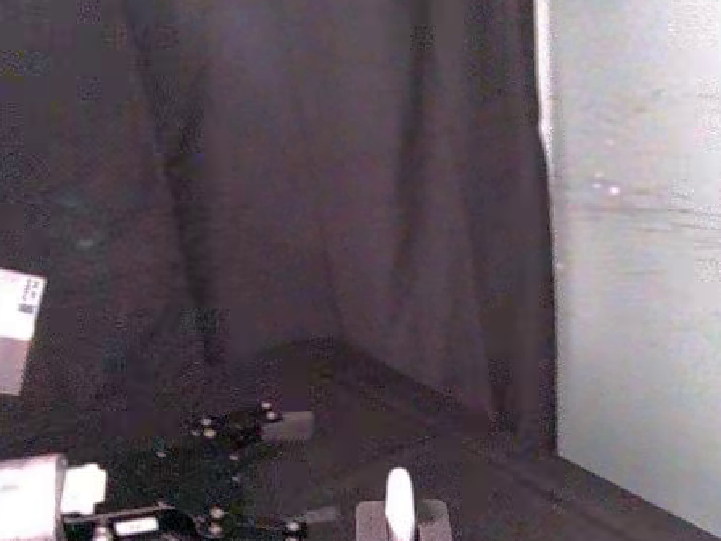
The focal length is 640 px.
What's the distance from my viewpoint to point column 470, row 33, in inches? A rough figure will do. 30 in.
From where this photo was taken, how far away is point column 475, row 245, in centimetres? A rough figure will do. 84 cm.
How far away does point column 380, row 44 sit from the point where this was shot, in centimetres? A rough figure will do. 74 cm.
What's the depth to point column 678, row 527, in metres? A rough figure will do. 0.47 m.
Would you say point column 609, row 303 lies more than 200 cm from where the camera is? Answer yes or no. No.
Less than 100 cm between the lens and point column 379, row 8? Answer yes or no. Yes.
